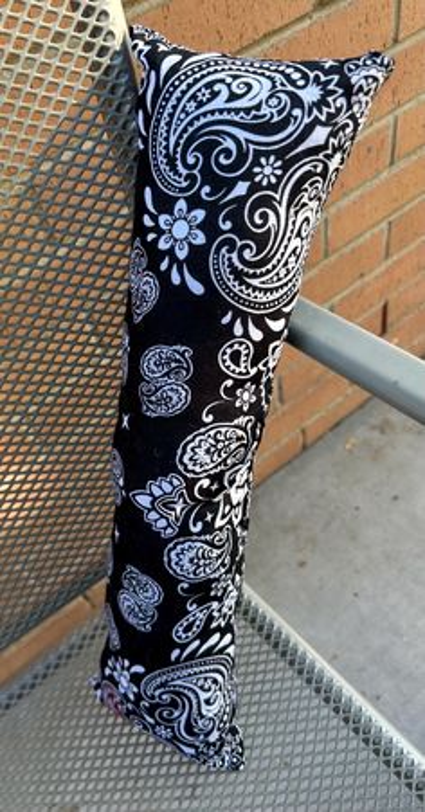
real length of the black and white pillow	0.400 m
